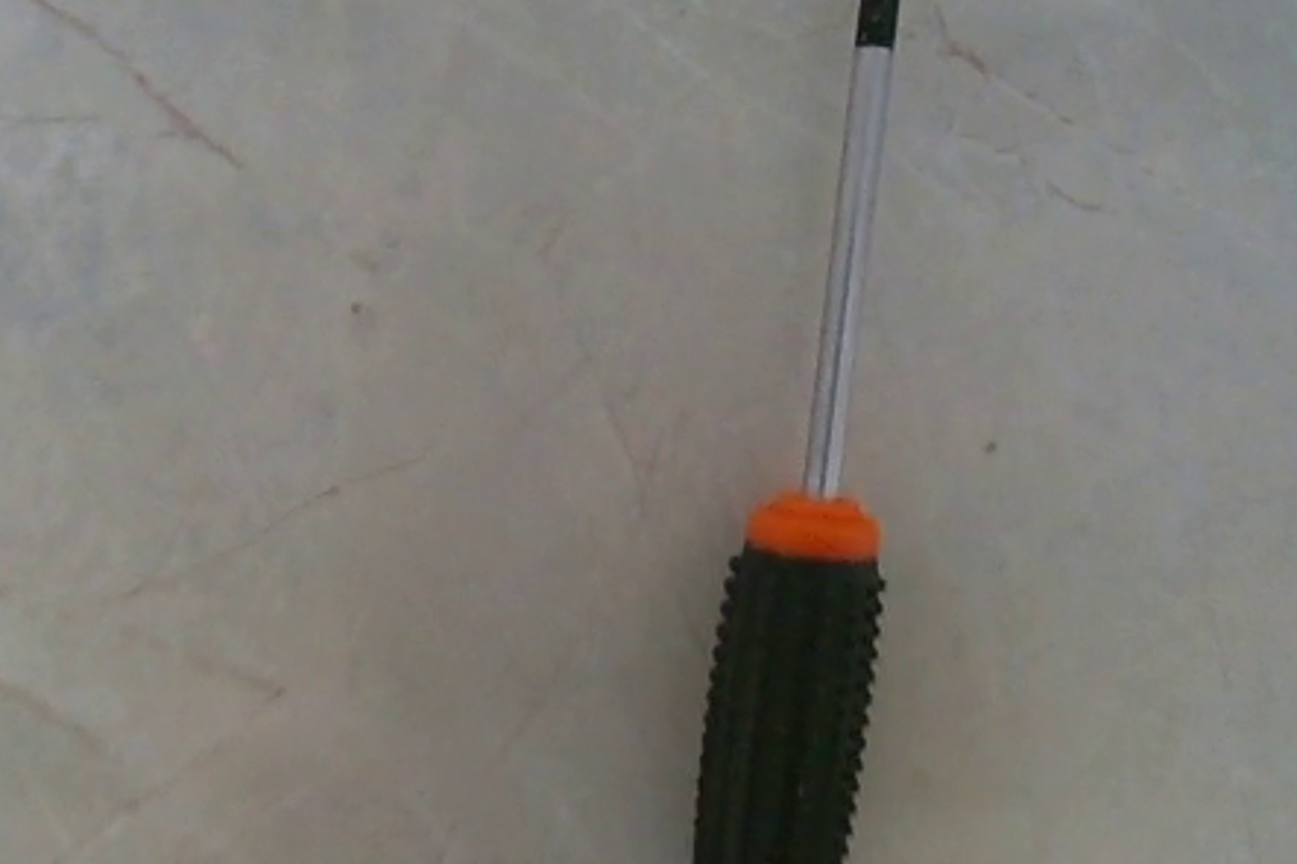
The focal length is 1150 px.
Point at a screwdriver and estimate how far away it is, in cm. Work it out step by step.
Location: (791, 675)
Opposite edges: (742, 550), (876, 569)
Size in pixels = √((876 − 742)² + (569 − 550)²) = 135 px
Physical size ≈ 1.1 cm
Depth = focal length × physical size / size in pixels = 1150 × 1.1 / 135 = 9.4 cm
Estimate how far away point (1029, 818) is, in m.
0.107
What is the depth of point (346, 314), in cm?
9.8
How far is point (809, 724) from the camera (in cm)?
9.6
